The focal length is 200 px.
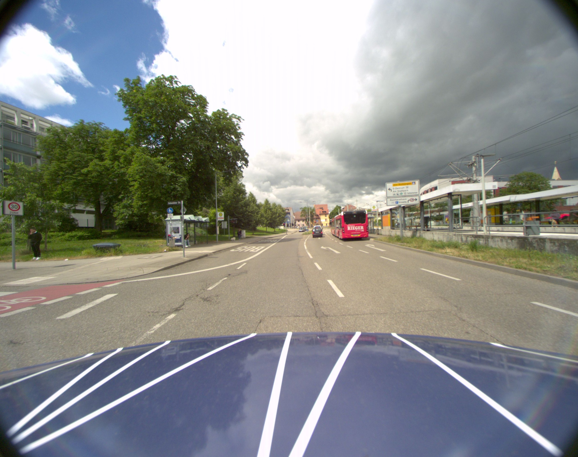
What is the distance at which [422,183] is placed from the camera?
1565 cm

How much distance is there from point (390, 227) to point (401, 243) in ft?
29.4

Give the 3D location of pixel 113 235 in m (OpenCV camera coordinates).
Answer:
(-24.53, 0.69, 28.16)

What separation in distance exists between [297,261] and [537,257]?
30.5ft

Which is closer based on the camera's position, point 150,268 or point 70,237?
point 150,268

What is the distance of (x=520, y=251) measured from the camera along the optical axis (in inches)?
320

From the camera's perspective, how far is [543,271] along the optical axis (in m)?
5.76

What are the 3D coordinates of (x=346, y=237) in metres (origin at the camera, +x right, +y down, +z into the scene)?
(5.59, 0.62, 19.97)

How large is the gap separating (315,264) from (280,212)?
51.9m

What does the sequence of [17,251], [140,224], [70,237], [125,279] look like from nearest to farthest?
[125,279] < [17,251] < [70,237] < [140,224]

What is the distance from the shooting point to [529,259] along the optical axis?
24.1 ft

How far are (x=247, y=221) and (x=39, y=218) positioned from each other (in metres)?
22.2

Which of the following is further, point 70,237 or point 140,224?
point 140,224

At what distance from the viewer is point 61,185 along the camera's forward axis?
24099mm

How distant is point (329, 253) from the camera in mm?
13977

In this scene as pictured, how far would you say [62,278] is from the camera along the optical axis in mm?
7888

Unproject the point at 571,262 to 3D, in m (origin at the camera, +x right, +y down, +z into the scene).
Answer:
(8.93, 0.99, 6.44)

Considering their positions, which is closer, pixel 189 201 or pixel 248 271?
pixel 248 271

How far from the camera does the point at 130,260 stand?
11.5m

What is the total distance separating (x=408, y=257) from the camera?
406 inches

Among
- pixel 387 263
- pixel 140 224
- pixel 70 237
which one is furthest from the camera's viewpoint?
pixel 140 224

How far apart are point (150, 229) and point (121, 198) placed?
8789mm

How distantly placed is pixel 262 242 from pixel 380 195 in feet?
48.7
